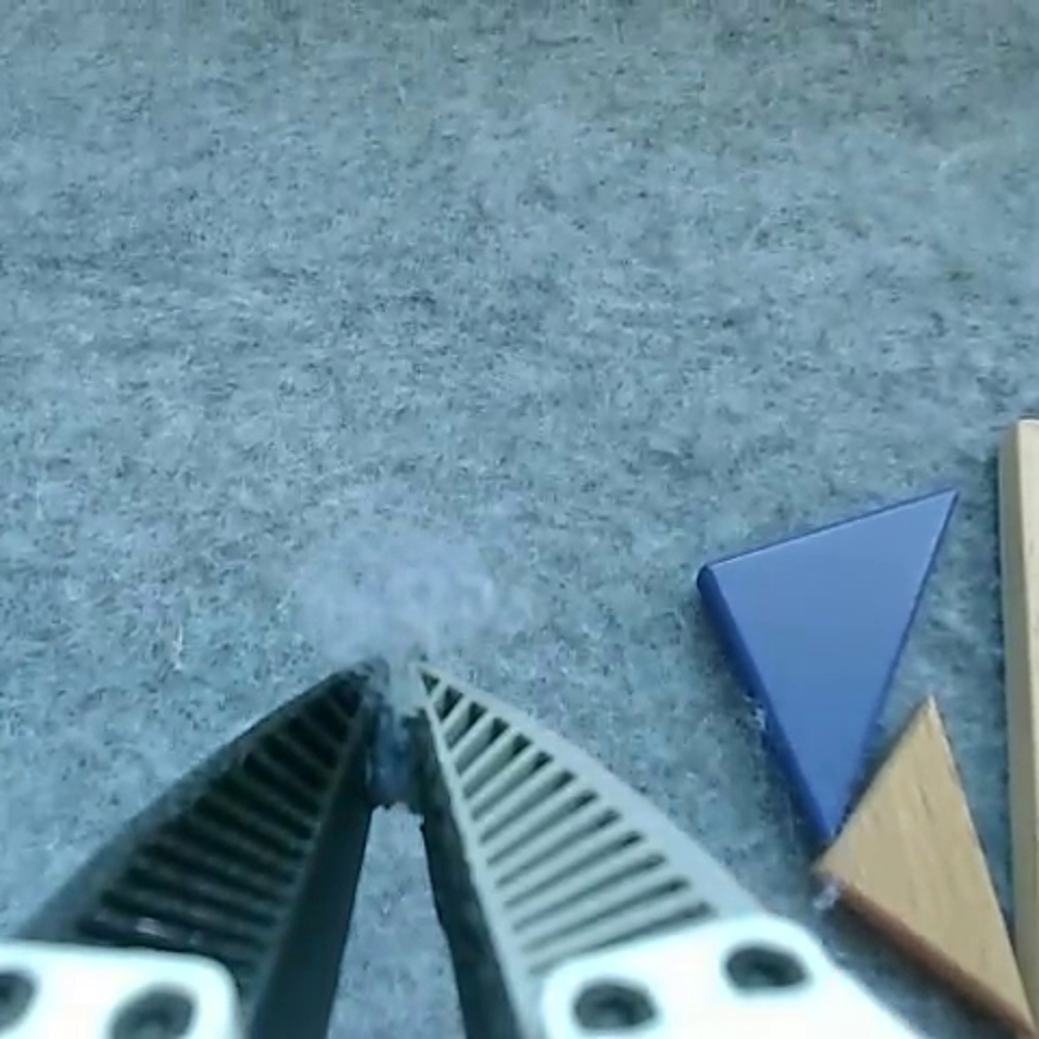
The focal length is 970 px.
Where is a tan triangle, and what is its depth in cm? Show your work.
Position in the image: (908, 866)
Edge pixels: (854, 906), (986, 864)
Size in the image = √((986 - 854)² + (906 - 864)²) = 139 px
Real size ≈ 2.0 cm
Depth = focal length × real size / size in the image = 970 × 2.0 / 139 = 14.0 cm
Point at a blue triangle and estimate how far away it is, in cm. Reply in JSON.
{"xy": [812, 611], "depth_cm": 15.9}
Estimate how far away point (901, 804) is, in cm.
14.6
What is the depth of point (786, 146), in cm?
21.1
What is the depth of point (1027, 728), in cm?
15.2
